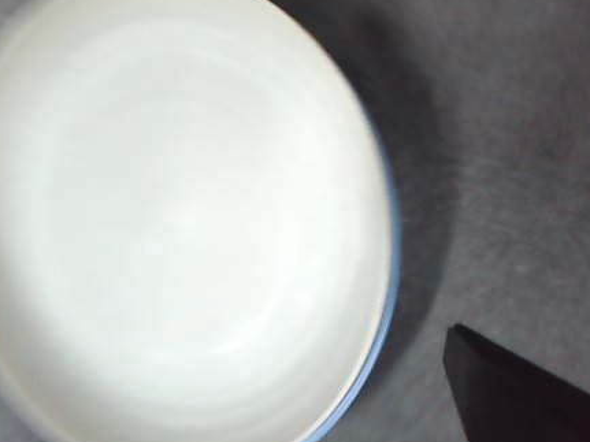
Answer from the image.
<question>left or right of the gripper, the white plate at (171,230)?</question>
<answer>Left.</answer>
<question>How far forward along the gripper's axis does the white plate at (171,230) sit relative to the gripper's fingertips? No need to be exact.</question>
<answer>5 in.</answer>
